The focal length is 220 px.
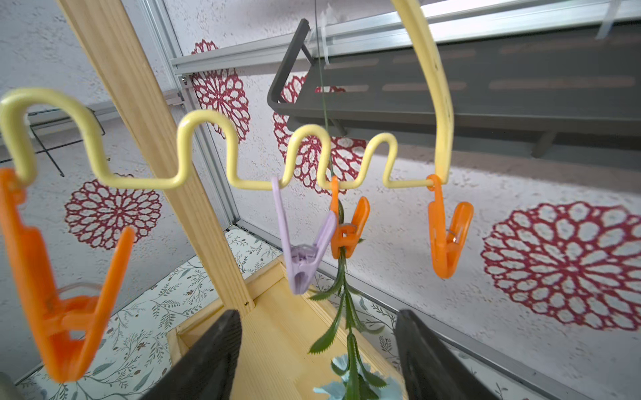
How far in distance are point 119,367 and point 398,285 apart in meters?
0.53

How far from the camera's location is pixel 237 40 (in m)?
0.41

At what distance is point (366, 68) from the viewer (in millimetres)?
249

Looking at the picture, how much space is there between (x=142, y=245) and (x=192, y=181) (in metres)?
0.41

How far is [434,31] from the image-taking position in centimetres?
20.9

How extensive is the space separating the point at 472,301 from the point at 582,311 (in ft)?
0.39

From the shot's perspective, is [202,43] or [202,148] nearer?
[202,43]

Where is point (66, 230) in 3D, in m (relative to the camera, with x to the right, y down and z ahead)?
(-0.522, 0.068, 0.463)

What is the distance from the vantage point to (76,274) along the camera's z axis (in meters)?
0.49

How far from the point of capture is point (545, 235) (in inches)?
10.42

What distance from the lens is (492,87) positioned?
0.590 feet

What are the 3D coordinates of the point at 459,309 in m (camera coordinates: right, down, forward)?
(0.245, 0.184, 0.387)

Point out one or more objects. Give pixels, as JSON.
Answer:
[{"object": "orange peg", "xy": [447, 239]}, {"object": "hanger", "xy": [443, 103]}, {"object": "lilac peg", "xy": [304, 257]}]

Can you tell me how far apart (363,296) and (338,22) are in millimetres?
440

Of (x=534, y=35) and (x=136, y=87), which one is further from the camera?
(x=136, y=87)

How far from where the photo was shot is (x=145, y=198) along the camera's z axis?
1.840 feet

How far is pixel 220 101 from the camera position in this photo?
0.52 metres

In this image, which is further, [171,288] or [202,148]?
[202,148]
